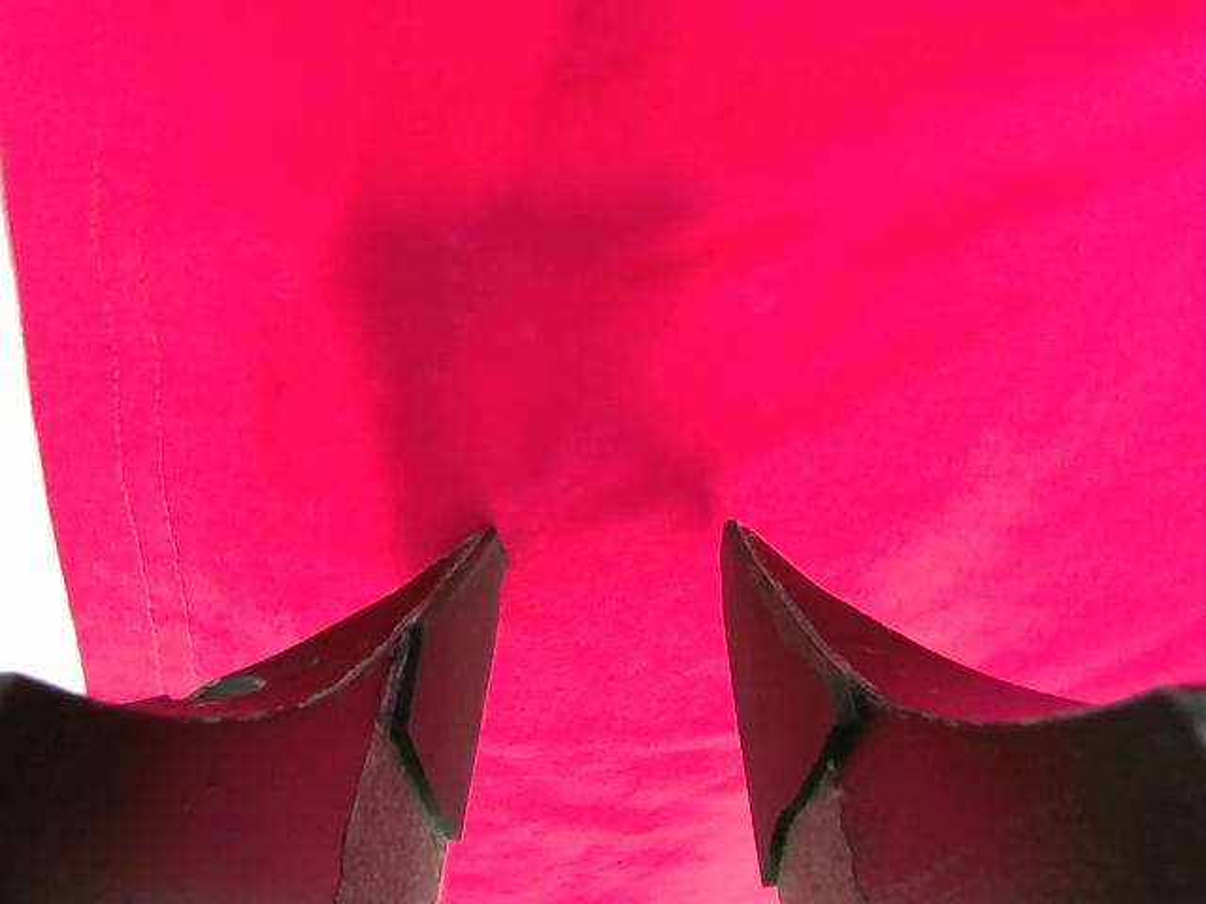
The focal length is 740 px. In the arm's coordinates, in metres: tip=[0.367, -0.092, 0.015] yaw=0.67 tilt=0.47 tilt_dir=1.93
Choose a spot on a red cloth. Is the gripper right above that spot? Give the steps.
Red cloth: at (605, 277)
Where the gripper would land: (600, 527)
Gap right in the image: about 0.001 m
Gap up in the image: about 0.053 m
Image right, in the arm's axes = (cos(yaw), sin(yaw)) = (cos(0.67), sin(0.67)) = (0.784, 0.621)
Image up, in the arm's axes = (-sin(yaw), cos(yaw)) = (-0.621, 0.784)
Move = gap right * image right + gap up * image up = 0.001 * (0.784, 0.621) + 0.053 * (-0.621, 0.784) = (-0.032, 0.042) m
Target = tip + move = (0.367, -0.092) + (-0.032, 0.042) = (0.335, -0.050) m
Distance to move = sqrt((-0.032)^2 + 0.042^2) = 0.053 m
Lined up (within 0.02 m)? 0.053 >= 0.02, so no
